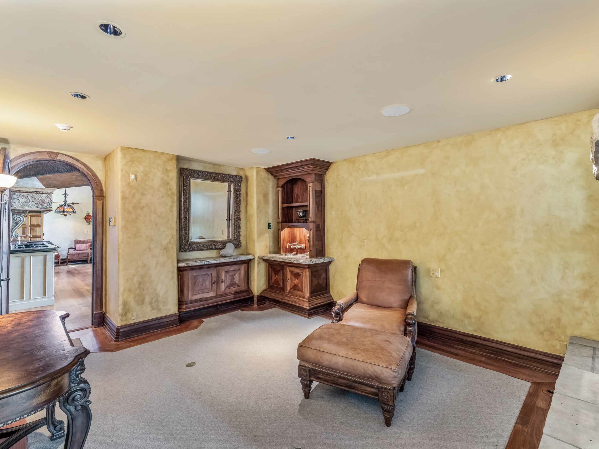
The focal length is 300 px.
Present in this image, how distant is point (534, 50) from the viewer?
66.7 inches

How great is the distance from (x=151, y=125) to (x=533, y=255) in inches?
161

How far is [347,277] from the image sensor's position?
4.72 m

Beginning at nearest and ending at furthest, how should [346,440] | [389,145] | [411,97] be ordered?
[346,440], [411,97], [389,145]

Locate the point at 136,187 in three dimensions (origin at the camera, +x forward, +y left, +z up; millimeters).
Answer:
(4018, 2138, 486)

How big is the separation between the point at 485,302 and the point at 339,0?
329 centimetres

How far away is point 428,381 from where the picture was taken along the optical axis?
2691 millimetres

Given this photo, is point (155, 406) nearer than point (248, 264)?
Yes

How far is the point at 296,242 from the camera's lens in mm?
5494

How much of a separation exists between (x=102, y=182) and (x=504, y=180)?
523 centimetres

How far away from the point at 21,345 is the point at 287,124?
2.59 metres

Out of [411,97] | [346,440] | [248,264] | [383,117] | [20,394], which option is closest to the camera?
[20,394]

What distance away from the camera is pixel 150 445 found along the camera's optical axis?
2.01 meters

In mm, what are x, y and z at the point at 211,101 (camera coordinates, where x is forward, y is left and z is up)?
(2460, 714, 1004)

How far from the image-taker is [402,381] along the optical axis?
7.71 feet

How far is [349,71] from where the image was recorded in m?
1.97

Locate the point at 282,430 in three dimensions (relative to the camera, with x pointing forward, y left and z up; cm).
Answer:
(210, 12, -145)

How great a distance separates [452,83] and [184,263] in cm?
411

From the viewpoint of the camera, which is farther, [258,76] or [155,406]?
[155,406]

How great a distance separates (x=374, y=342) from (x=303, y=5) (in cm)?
228

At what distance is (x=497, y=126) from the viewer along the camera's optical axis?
10.0ft

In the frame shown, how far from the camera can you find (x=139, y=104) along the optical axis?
2.52m

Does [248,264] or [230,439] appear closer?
[230,439]
